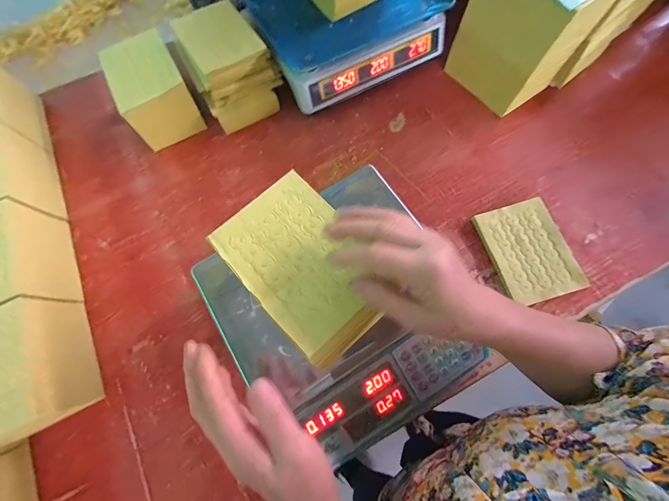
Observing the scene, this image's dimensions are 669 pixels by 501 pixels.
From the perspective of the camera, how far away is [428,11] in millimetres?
567

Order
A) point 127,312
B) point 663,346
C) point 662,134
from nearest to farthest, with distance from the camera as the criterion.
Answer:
point 663,346 < point 127,312 < point 662,134

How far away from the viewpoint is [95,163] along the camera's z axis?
0.60 m

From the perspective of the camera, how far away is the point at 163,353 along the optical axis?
0.48 metres

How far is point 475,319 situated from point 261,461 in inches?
7.62

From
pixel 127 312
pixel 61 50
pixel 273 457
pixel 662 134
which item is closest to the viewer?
pixel 273 457

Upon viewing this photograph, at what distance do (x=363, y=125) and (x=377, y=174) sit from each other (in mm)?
203

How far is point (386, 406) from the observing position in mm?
403

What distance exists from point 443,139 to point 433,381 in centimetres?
42.5

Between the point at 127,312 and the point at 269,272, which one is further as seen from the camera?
the point at 127,312

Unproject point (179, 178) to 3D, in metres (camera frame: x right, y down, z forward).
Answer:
(-0.289, -0.135, 0.580)

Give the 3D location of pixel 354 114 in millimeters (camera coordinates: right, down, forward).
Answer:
(40, -268, 614)

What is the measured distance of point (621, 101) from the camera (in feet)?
2.02

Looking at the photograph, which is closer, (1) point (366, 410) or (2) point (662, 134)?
(1) point (366, 410)

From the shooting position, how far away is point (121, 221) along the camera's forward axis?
56.0 centimetres

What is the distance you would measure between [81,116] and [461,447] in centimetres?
86.8

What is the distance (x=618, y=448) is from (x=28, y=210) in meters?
0.76

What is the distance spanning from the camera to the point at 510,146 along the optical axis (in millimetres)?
565

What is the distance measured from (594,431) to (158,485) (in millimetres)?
512

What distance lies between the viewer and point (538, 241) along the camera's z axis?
0.50m

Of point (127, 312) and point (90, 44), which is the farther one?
point (90, 44)

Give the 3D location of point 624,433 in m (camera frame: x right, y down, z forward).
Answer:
(0.211, 0.133, 0.226)

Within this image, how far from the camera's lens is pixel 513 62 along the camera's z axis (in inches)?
19.68
